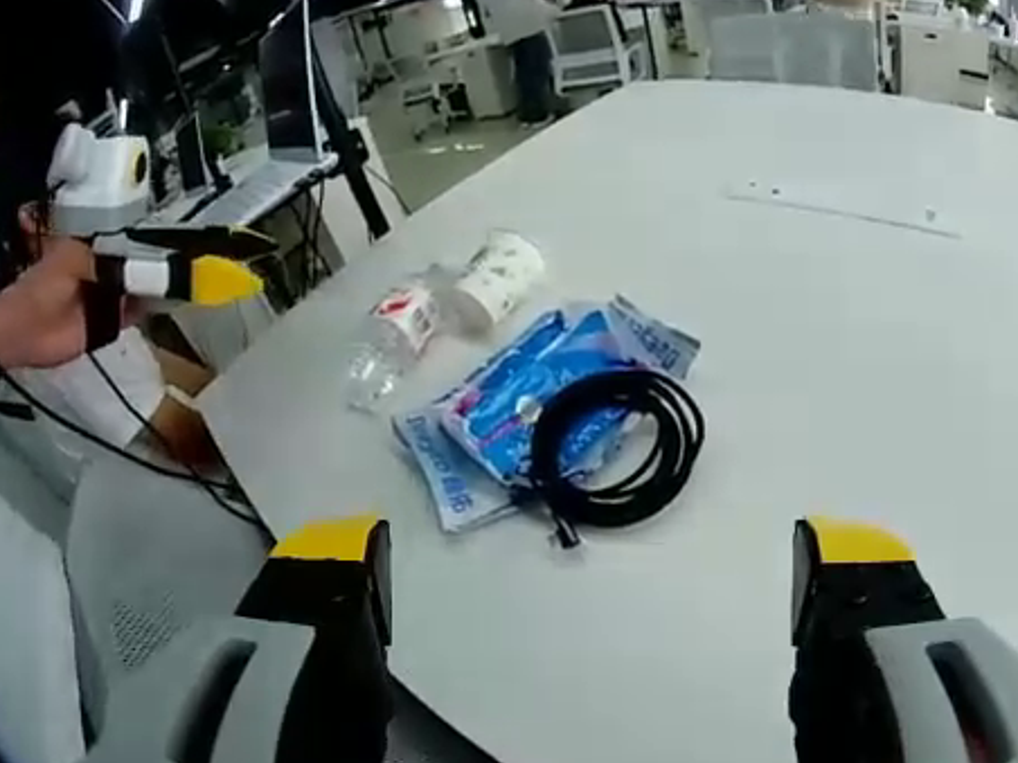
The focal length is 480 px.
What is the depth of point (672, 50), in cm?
490.0
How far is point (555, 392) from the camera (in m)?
0.326
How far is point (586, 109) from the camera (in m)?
1.001
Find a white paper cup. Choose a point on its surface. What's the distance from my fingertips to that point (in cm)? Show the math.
Where the fingertips would meet: at (616, 507), depth ≈ 12.8 cm
White paper cup: at (503, 271), depth ≈ 41.4 cm
Ahead = object depth - fingertip depth = 41.4 - 12.8 = 28.6 cm
Right of the fingertips ≈ -7.6 cm
Down from the fingertips ≈ -9.2 cm
Total distance = √(ahead² + right² + down²) = √(28.6² + (-7.6)² + (-9.2)²) = 31.0 cm
